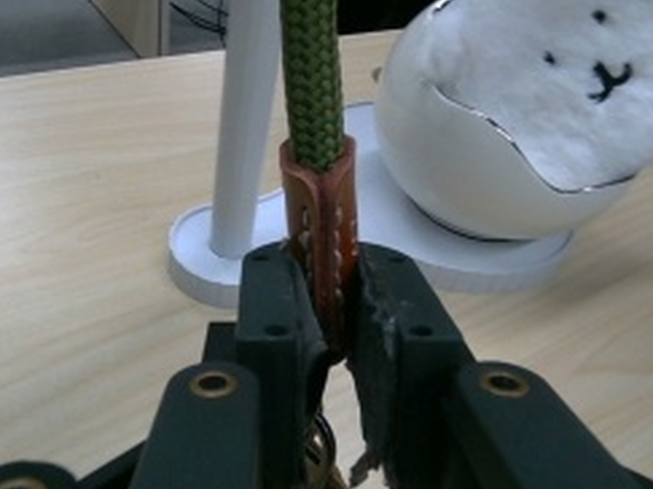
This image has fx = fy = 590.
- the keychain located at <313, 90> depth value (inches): 3
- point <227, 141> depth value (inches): 9
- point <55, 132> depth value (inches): 13
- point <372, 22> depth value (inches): 60
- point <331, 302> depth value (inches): 4
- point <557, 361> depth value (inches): 11
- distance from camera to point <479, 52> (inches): 10
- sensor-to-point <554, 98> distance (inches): 11
